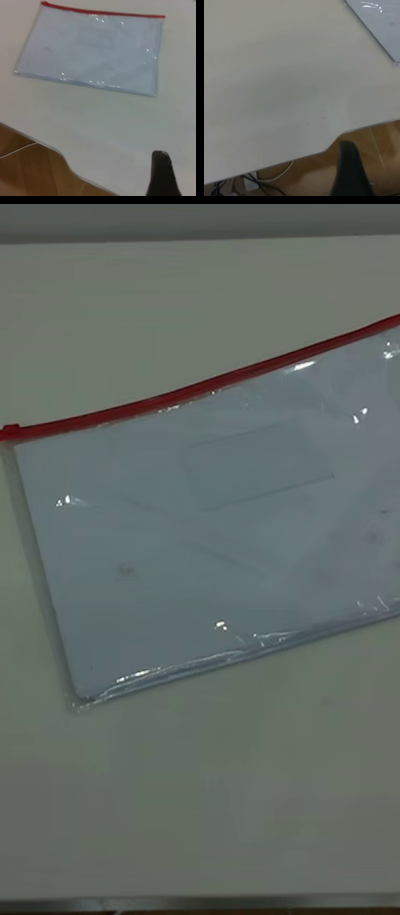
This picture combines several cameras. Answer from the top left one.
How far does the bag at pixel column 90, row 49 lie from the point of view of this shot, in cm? 59.4
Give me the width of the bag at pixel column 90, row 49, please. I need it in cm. 31.4
